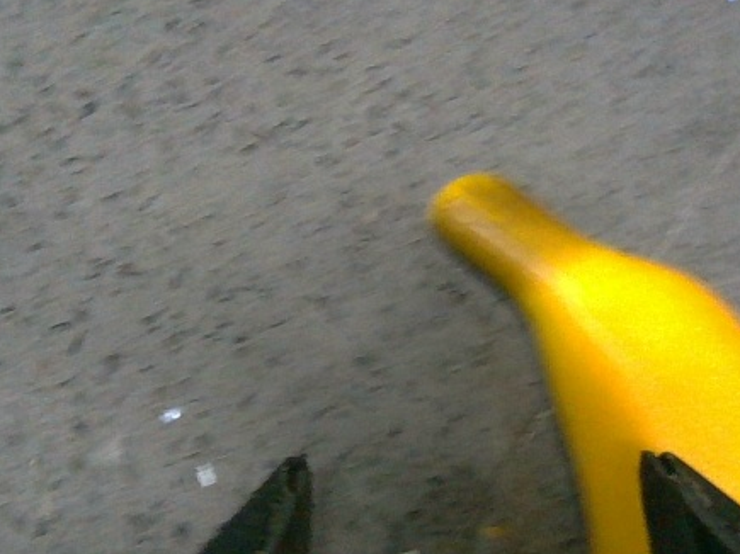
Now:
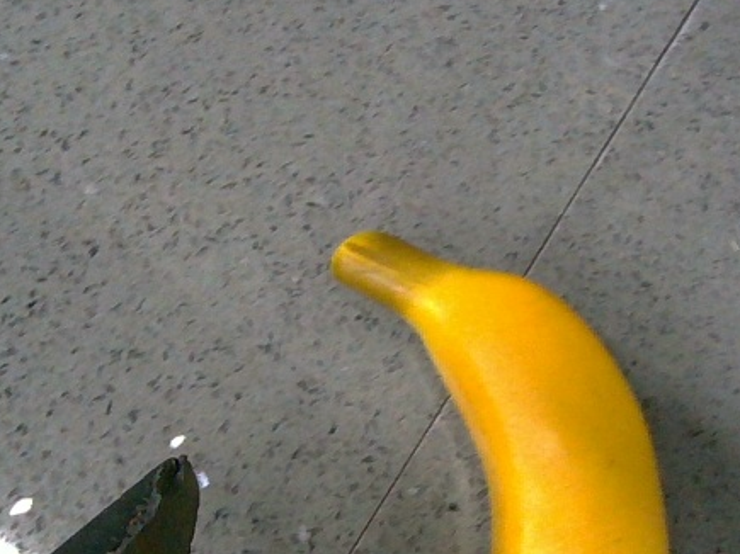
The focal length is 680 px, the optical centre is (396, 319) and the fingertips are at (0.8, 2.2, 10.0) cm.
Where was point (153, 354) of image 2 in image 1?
[158, 277]
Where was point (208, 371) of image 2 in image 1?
[234, 318]
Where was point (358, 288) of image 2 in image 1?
[454, 246]
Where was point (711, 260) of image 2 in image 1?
out of view
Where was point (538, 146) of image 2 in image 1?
[661, 132]
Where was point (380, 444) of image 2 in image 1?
[454, 461]
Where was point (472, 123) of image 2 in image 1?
[593, 82]
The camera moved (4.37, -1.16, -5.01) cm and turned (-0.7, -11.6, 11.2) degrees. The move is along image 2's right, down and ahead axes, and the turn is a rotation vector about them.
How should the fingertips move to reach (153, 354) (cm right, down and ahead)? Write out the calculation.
Same point in image 1: (158, 277)
Lens distortion: small
Corrected for the turn = (158, 277) rotated by (0.7, 11.6, -11.2) degrees = (299, 303)
Parallax in x = 299 − 153 = 146 px
Pixels from centre = 299 − 396 = -97 px
Depth = (focal length × move right − pixels from centre × move ahead) ÷ parallax = (680 × 4.37 − (-97) × (-5.01)) ÷ 146 = (2971.6 − 485.97) ÷ 146 = 2485.63 ÷ 146 = 17.0 cm
Right of the camera = (x − centre x) × depth ÷ focal length = (153 − 396) × 17.0 ÷ 680 = -6.1 cm
Down from the camera = (y − centre y) × depth ÷ focal length = (354 − 319) × 17.0 ÷ 680 = 0.9 cm
Offset = (right, down, depth) − fingertips = (-6.1, 0.9, 17.0) − (0.8, 2.2, 10.0) = (-6.9, -1.3, 7.0) cm
Is that point where the fingertips would close? no
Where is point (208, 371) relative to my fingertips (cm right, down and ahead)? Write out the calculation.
Same point in image 1: (234, 318)
Lens distortion: small
Corrected for the turn = (234, 318) rotated by (0.7, 11.6, -11.2) degrees = (376, 327)
Parallax in x = 376 − 208 = 168 px
Pixels from centre = 376 − 396 = -20 px
Depth = (focal length × move right − pixels from centre × move ahead) ÷ parallax = (680 × 4.37 − (-20) × (-5.01)) ÷ 168 = (2971.6 − 100.2) ÷ 168 = 2871.4 ÷ 168 = 17.1 cm
Right of the camera = (x − centre x) × depth ÷ focal length = (208 − 396) × 17.1 ÷ 680 = -4.7 cm
Down from the camera = (y − centre y) × depth ÷ focal length = (371 − 319) × 17.1 ÷ 680 = 1.3 cm
Offset = (right, down, depth) − fingertips = (-4.7, 1.3, 17.1) − (0.8, 2.2, 10.0) = (-5.5, -0.9, 7.1) cm
Is that point where the fingertips would close? no
